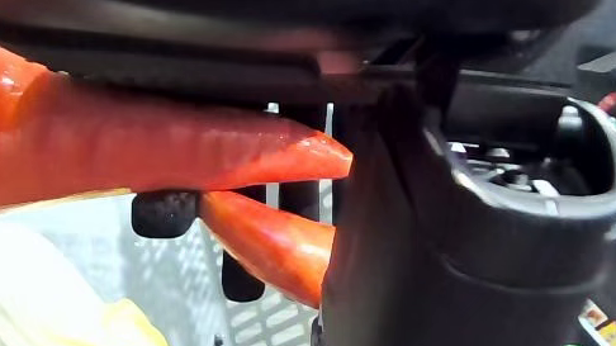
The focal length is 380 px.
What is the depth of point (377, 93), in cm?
6.2
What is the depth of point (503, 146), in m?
0.056
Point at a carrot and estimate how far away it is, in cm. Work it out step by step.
Location: (283, 247)
Edges: (252, 274), (274, 209)
Size in the image = sqrt((274 - 252)^2 + (274 - 209)^2) = 69 px
Physical size ≈ 1.7 cm
Distance = focal length * physical size / size in the image = 380 * 1.7 / 69 = 9.4 cm
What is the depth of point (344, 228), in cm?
6.6
